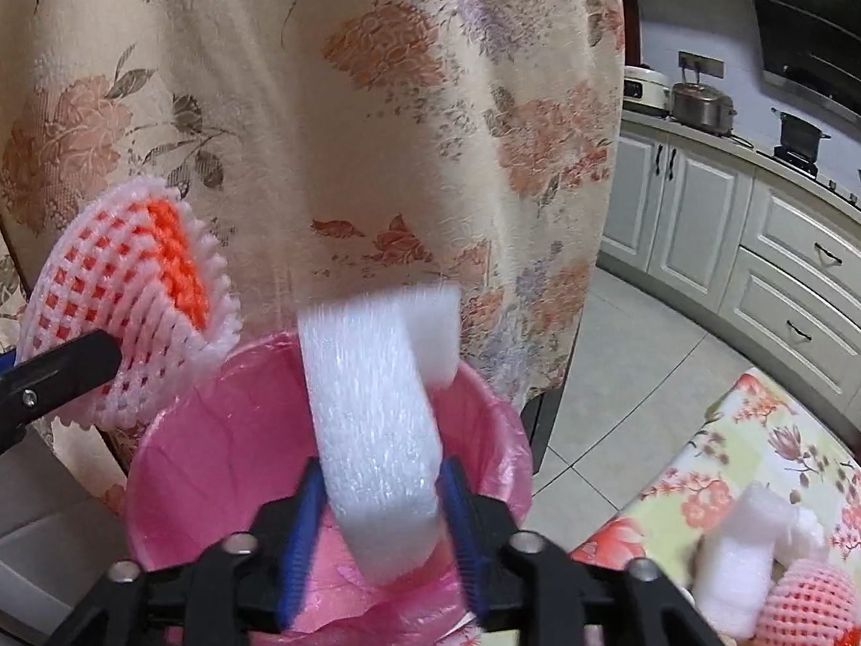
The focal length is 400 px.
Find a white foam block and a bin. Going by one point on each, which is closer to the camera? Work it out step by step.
White foam block: pixel (379, 424), depth: about 11.4 cm
Bin: pixel (191, 449), depth: about 27.5 cm
Depths: 11.4 < 27.5
Answer: white foam block
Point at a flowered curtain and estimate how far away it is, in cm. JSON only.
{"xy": [321, 138], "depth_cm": 25.4}
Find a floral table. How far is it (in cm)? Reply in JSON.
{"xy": [709, 462], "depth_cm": 24.7}
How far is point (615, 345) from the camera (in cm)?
129.8
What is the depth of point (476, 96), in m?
0.261
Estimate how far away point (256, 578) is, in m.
0.071
